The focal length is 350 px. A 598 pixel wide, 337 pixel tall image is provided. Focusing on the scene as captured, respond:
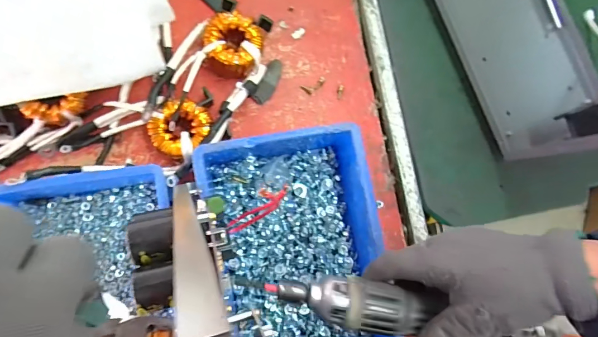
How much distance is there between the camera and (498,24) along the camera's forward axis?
54.2 centimetres

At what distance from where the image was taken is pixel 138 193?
43.6cm

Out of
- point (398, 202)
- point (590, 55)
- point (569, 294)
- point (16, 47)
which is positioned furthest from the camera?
point (590, 55)

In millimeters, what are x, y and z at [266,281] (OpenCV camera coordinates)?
(-43, 146, 449)

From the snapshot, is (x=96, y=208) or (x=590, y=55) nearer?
(x=96, y=208)

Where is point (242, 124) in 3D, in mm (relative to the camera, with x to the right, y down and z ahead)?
(-80, -62, 498)

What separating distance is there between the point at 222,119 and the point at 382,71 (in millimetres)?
245

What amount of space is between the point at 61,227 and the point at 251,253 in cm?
23.2

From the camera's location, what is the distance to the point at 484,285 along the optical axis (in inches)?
9.34

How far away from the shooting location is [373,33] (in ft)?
1.735

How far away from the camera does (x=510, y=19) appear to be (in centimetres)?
54.4

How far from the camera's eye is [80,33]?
0.378 metres

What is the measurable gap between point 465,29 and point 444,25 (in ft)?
0.104

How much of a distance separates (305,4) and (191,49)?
19.2 centimetres

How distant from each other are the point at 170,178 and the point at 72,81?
0.484 ft

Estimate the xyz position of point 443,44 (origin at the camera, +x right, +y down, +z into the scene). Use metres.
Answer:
(0.213, -0.183, 0.537)

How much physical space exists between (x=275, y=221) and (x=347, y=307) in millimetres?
207

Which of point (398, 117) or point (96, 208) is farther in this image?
point (398, 117)

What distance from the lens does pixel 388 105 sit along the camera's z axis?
517mm

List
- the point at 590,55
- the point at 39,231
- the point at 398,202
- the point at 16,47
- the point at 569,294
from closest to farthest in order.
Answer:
the point at 569,294, the point at 16,47, the point at 39,231, the point at 398,202, the point at 590,55

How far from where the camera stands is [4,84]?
0.367m

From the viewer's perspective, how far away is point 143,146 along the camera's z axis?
474 mm
